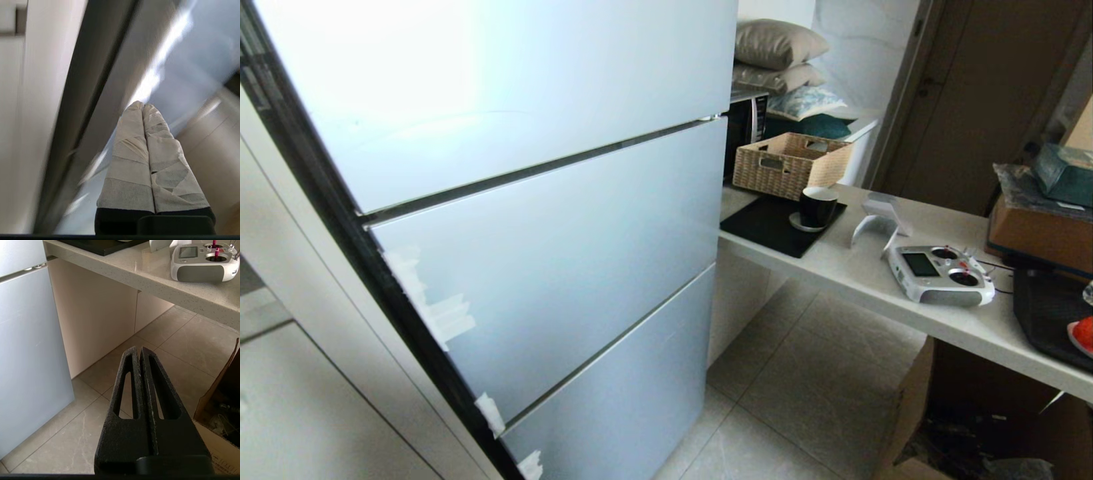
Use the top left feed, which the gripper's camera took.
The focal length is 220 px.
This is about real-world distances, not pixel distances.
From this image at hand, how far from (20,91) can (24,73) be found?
2.3cm

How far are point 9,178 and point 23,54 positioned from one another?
22.5 cm

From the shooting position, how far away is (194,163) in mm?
1650

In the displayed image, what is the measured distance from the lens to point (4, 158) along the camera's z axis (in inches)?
11.88

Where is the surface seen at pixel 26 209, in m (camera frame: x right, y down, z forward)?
(-0.216, 0.204, 0.499)

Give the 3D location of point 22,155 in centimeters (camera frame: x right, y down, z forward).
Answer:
(-14.8, 5.3, 33.0)

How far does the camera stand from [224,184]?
1610 mm

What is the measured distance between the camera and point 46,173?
452mm

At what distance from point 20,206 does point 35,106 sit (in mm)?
293

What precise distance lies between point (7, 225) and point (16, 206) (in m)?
0.08

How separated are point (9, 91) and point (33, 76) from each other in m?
0.03

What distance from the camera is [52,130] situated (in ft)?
1.15

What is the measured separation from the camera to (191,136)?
6.034ft

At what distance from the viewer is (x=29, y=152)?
1.120 feet

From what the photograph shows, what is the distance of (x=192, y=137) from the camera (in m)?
1.83

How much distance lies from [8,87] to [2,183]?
0.19 m

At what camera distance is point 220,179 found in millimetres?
1630

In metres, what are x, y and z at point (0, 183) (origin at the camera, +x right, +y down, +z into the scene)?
(-0.186, 0.099, 0.338)
